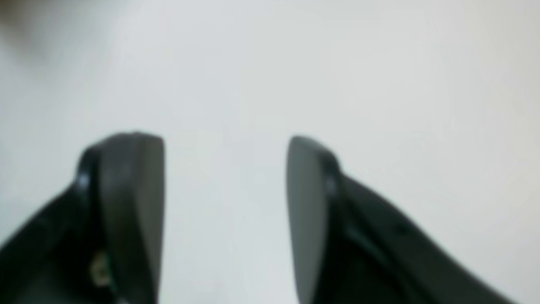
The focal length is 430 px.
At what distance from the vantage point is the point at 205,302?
203mm

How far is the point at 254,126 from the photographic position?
0.686 ft

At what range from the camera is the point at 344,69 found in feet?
0.73

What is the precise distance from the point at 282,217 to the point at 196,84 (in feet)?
0.25

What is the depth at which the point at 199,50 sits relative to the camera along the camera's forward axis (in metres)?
0.20

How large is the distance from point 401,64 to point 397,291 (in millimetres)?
178

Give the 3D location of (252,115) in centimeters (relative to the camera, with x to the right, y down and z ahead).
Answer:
(-0.9, -1.7, 20.9)

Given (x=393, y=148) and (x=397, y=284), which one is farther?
(x=393, y=148)

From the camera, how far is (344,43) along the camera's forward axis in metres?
0.22

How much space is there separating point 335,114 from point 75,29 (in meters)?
0.13

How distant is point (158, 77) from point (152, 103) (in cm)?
1.2

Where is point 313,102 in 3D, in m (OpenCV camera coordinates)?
(0.021, -0.024, 0.218)

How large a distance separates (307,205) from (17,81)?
150 millimetres

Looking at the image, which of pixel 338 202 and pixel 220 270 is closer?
pixel 338 202

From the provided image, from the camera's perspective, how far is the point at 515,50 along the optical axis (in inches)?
9.77

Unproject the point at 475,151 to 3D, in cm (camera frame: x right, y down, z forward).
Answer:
(10.9, 0.1, 24.3)

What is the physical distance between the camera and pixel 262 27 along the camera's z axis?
0.21 metres

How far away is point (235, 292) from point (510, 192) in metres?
0.16

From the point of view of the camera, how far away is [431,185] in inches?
9.30

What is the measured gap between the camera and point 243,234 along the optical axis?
0.681 ft
